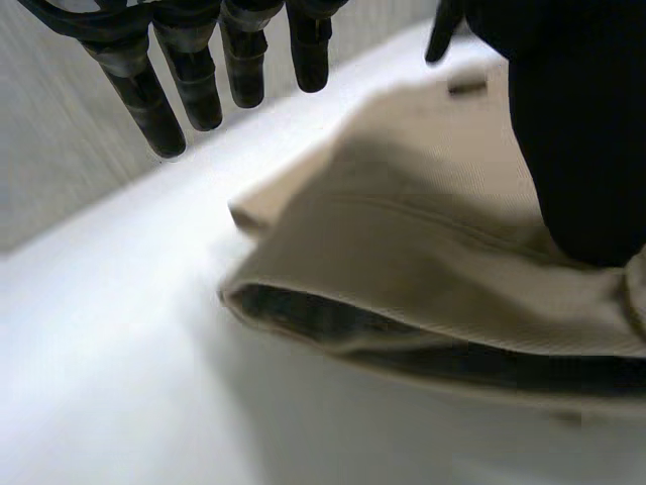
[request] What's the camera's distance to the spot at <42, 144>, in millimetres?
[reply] 513 millimeters.
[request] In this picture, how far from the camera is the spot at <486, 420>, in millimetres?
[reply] 169 millimeters.
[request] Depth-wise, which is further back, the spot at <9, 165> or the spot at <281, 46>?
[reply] The spot at <281, 46>.
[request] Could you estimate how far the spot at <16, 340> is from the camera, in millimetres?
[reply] 316 millimeters.
